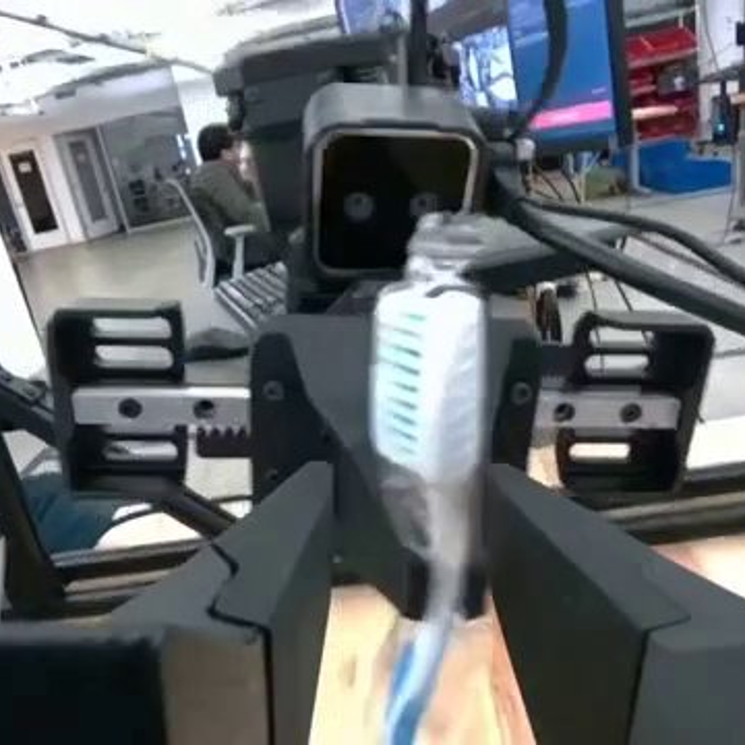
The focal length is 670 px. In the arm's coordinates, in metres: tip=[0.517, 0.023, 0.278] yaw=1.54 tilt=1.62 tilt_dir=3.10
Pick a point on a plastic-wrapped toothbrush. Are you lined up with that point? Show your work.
Plastic-wrapped toothbrush: pixel (429, 348)
Spot straight below the gripper: (423, 575)
Error right in the picture ≈ 0.009 m
Error up in the picture ≈ 0.013 m
Picture right, in the arm's axes = (cos(yaw), sin(yaw)) = (cos(1.54), sin(1.54)) = (0.031, 1.000)
Picture up, in the arm's axes = (-sin(yaw), cos(yaw)) = (-1.000, 0.031)
Move = error right × picture right + error up × picture up = 0.009 × (0.031, 1.000) + 0.013 × (-1.000, 0.031) = (-0.013, 0.009) m
Goal = tip + move = (0.517, 0.023) + (-0.013, 0.009) = (0.504, 0.032) m
Distance to move = √((-0.013)² + 0.009²) = 0.016 m
Lined up (within 0.02 m)? 0.016 < 0.02, so yes
